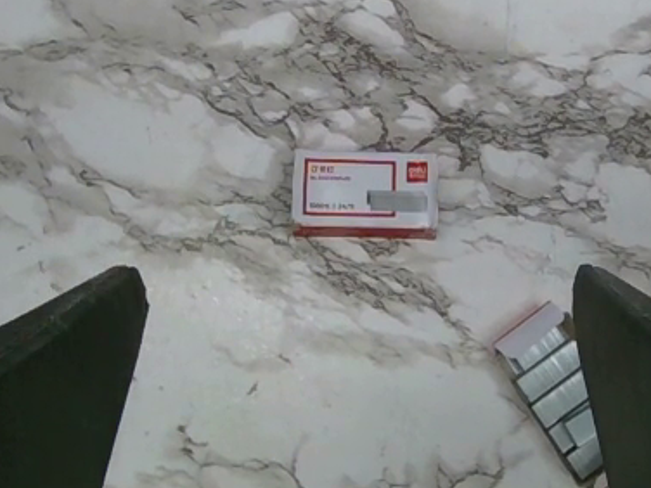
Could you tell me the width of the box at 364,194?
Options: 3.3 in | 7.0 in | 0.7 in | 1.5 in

1.5 in

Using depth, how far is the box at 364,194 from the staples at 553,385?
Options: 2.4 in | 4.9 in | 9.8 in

4.9 in

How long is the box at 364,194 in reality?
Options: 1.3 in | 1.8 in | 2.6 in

2.6 in

